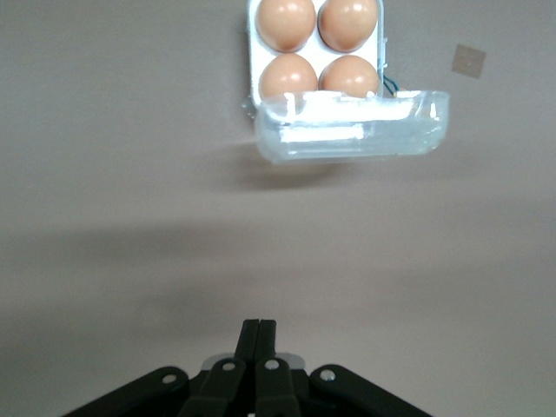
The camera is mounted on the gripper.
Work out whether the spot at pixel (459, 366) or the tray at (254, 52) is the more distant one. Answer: the spot at pixel (459, 366)
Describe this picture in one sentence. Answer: A black robot gripper faces an open clear-lidded container of brown eggs on a plain grey surface.
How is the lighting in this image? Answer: Dim and uneven, with bright glare on the plastic
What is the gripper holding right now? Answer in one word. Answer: Nothing
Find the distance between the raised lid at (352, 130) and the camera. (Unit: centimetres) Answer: 16.9 cm
